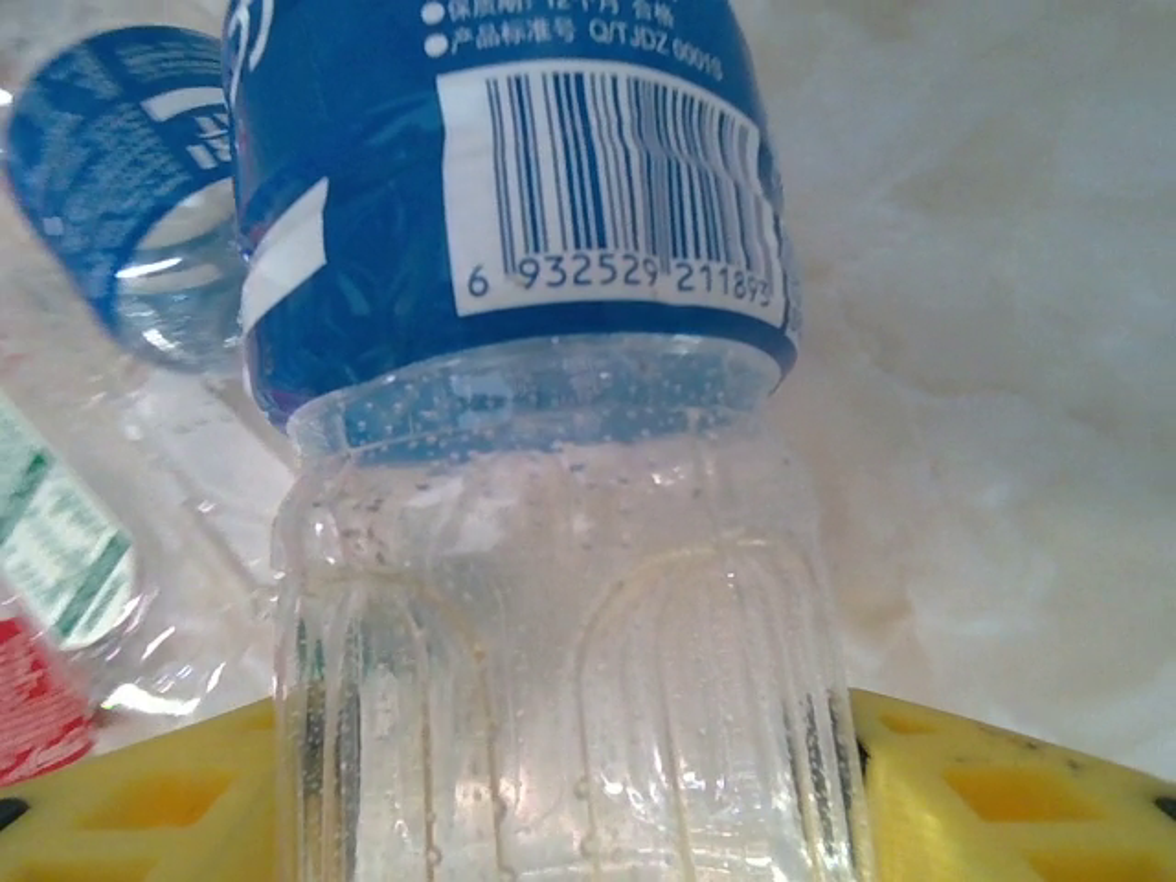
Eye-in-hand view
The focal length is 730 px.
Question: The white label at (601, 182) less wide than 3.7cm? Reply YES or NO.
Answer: YES

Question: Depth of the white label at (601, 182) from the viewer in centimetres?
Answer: Around 6.4cm.

